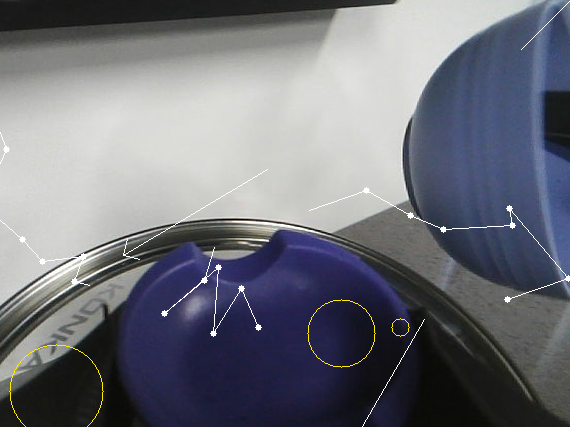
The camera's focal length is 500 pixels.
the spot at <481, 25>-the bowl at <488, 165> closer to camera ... The bowl at <488, 165>.
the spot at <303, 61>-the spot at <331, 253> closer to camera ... The spot at <331, 253>.
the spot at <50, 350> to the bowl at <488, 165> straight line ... 18.9 centimetres.
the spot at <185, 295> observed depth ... 11.2 centimetres.
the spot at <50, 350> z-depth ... 15.7 centimetres.
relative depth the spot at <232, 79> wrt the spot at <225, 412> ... 33.8 centimetres.
